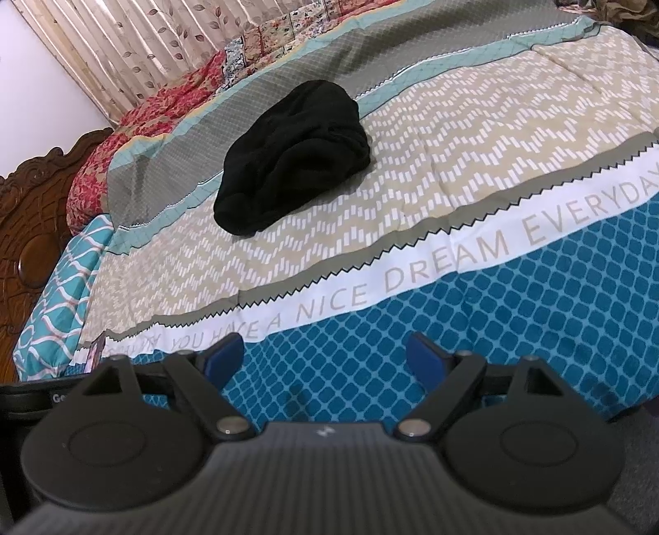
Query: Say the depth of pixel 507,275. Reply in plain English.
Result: Pixel 507,275 appears at a camera distance of 16.5cm.
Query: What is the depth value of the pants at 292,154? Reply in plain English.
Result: The z-distance from the camera to the pants at 292,154 is 26.1cm.
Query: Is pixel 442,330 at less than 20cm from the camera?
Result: Yes
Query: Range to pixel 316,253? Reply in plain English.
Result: Relative to the camera, pixel 316,253 sits at a depth of 24.6cm.
